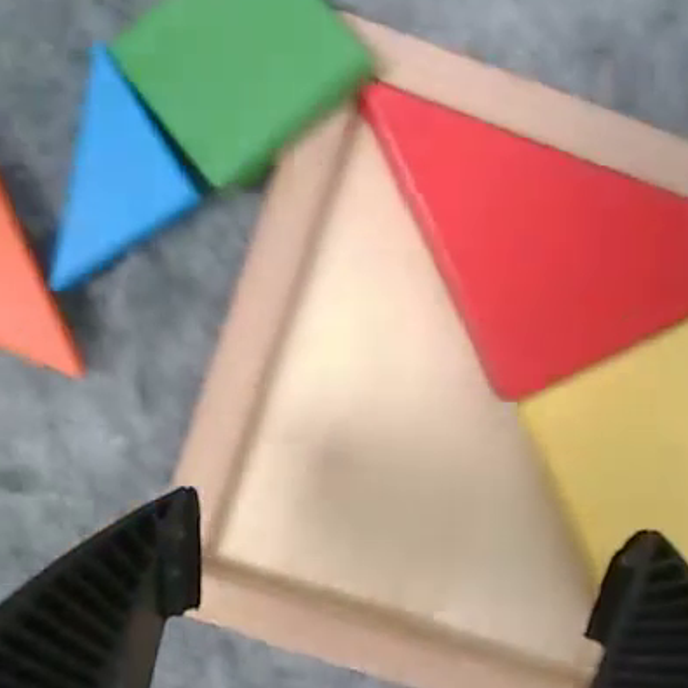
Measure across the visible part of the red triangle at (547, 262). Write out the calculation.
Physical size ≈ 4.8 cm
Endpoints: (498, 393), (585, 163)
Size in the image = √((585 − 498)² + (393 − 163)²) = 246 px
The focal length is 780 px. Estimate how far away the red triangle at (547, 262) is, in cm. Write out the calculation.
Depth = focal length × physical size / size in the image = 780 × 4.8 / 246 = 15.2 cm
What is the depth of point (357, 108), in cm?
15.7
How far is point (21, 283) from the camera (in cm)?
15.2
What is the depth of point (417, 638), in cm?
16.8
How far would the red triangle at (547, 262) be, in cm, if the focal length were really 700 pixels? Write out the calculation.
Depth = focal length × physical size / size in the image = 700 × 4.8 / 246 = 13.7 cm
